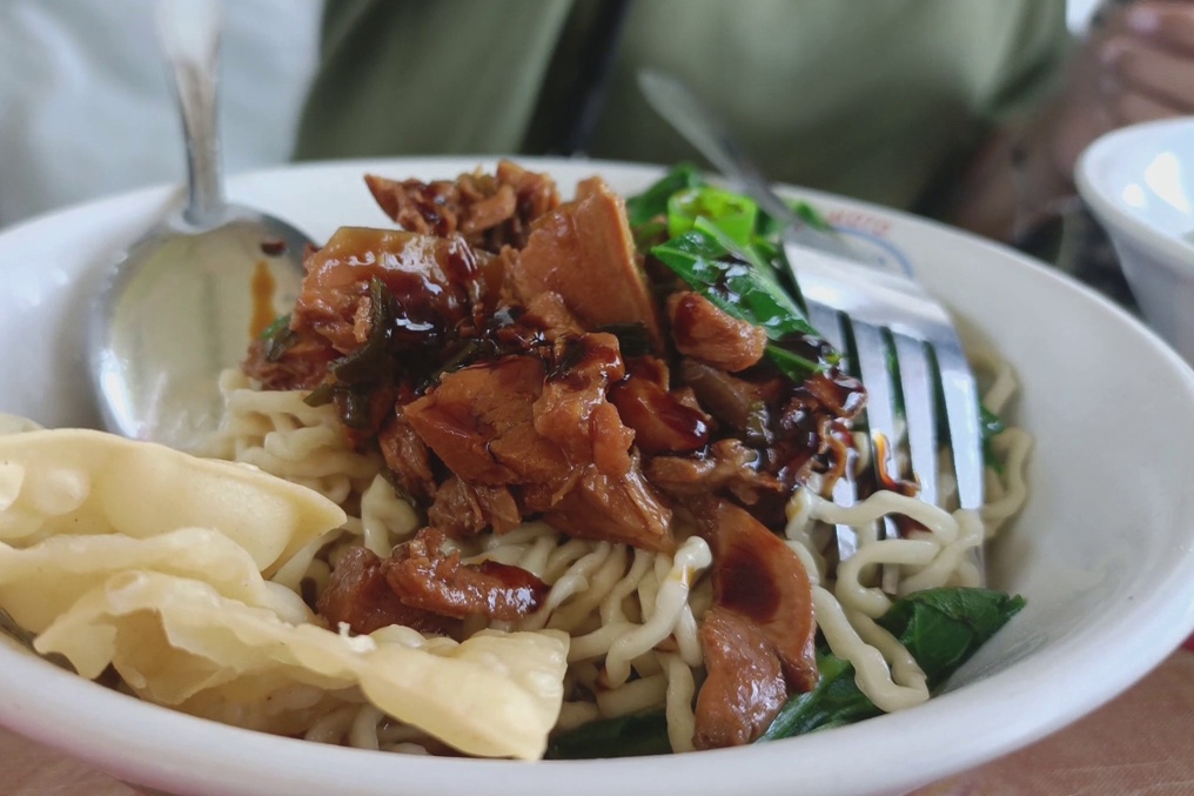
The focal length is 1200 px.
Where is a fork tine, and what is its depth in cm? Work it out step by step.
Location: (879, 420)
Opposite edges: (870, 323), (893, 592)
Apparent size = sqrt((893 - 870)**2 + (592 - 323)**2) = 270 px
Physical size ~ 4.2 cm
Depth = focal length * physical size / apparent size = 1200 * 4.2 / 270 = 18.7 cm
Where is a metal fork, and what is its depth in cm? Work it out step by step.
Location: (870, 326)
Opposite edges: (649, 68), (978, 561)
Apparent size = sqrt((978 - 649)**2 + (561 - 68)**2) = 593 px
Physical size ~ 9.6 cm
Depth = focal length * physical size / apparent size = 1200 * 9.6 / 593 = 19.4 cm
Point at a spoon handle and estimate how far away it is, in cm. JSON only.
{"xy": [196, 89], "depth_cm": 23.1}
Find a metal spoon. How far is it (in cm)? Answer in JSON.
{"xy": [192, 267], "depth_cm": 22.0}
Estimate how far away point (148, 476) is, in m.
0.148
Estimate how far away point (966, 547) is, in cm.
17.4
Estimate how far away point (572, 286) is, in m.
0.174
